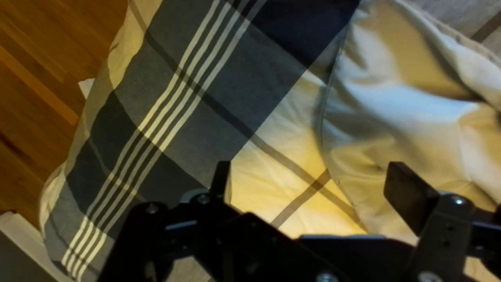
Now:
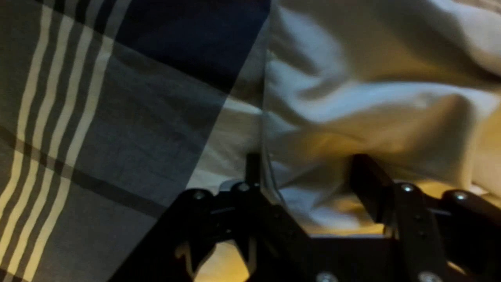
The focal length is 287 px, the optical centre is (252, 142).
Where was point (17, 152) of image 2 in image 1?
[175, 74]
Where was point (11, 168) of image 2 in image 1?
[168, 83]
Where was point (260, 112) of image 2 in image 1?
[324, 85]
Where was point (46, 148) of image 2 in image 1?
[194, 76]
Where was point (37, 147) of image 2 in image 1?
[188, 74]
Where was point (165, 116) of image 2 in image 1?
[266, 74]
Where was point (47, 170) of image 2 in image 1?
[190, 89]
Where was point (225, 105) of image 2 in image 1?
[303, 75]
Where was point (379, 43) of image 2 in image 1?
[410, 58]
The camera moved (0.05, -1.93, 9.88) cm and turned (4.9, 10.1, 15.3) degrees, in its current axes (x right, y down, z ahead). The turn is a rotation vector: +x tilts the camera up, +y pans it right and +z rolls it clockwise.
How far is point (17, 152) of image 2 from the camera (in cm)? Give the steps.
In image 1: (175, 74)
Lens distortion: small
Corrected for the turn = (175, 74) rotated by (-4.9, -10.1, -15.3) degrees = (106, 126)
Parallax in x = 106 - 17 = 89 px
Pixels from centre = 106 - 252 = -146 px
Depth = (focal length × move right - pixels from centre × move ahead) / parallax = (287 × 0.05 - (-146) × 9.88) / 89 = (14.35 - (-1442.48)) / 89 = 1456.83 / 89 = 16.4 cm
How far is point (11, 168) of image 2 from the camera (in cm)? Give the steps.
In image 1: (168, 83)
Lens distortion: small
Corrected for the turn = (168, 83) rotated by (-4.9, -10.1, -15.3) degrees = (101, 137)
Parallax in x = 101 - 11 = 90 px
Pixels from centre = 101 - 252 = -151 px
Depth = (focal length × move right - pixels from centre × move ahead) / parallax = (287 × 0.05 - (-151) × 9.88) / 90 = (14.35 - (-1491.88)) / 90 = 1506.23 / 90 = 16.7 cm
